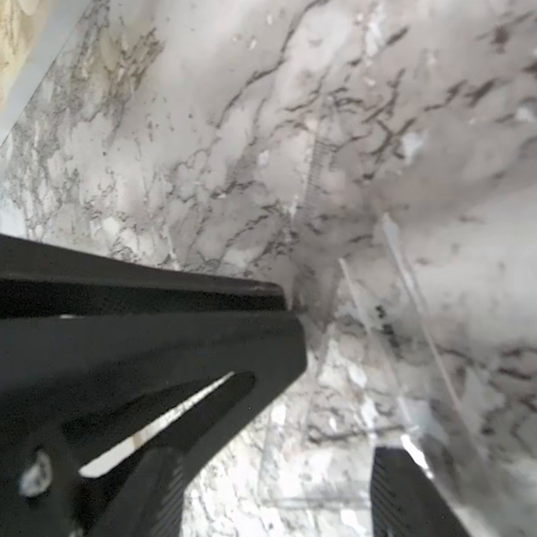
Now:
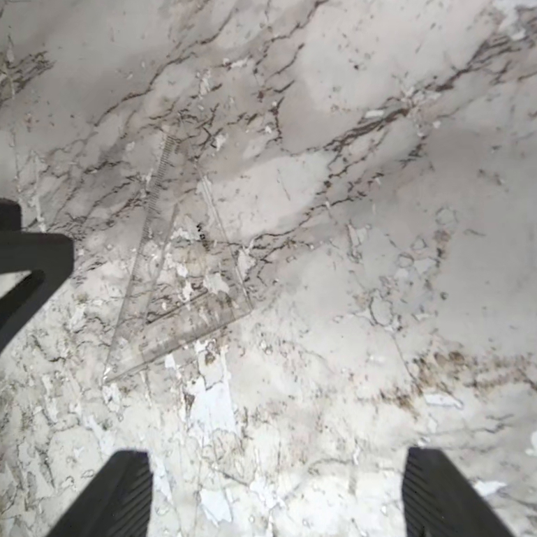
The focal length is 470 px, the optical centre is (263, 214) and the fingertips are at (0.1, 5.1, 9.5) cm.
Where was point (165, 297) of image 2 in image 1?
[334, 411]
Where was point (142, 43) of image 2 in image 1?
out of view
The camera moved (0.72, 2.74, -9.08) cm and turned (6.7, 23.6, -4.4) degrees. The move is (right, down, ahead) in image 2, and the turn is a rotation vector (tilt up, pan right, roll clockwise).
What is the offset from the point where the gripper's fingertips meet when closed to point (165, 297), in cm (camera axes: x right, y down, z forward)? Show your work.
Match in image 1: (334, 411)
Lens distortion: small
Corrected for the turn = (334, 411) rotated by (-6.7, -23.6, 4.4) degrees = (116, 485)
Disparity in y = 485 - 297 = 188 px
Pixels from centre = 485 - 214 = 271 px
Depth = (focal length × move down - pixels from centre × move ahead) / disparity = (470 × 2.74 - 271 × (-9.08)) / 188 = (1287.8 - (-2460.68)) / 188 = 3748.48 / 188 = 19.9 cm
Right of the camera ≈ -4.1 cm
Down from the camera ≈ 3.3 cm
From the fingertips = (right, down, depth) - fingertips = (-4.1, 3.3, 19.9) - (0.1, 5.1, 9.5) = (-4.2, -1.8, 10.4) cm
Would the fingertips close on that exact spot? no
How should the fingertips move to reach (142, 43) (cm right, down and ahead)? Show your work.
Match in image 1: out of view, so can't triangulate
Depth ≈ 21.5 cm
Right of the camera ≈ -5.6 cm
Down from the camera ≈ -7.3 cm
From the fingertips = (right, down, depth) - fingertips = (-5.6, -7.3, 21.5) - (0.1, 5.1, 9.5) = (-5.7, -12.4, 12.0) cm
Would the fingertips close on that exact spot? no
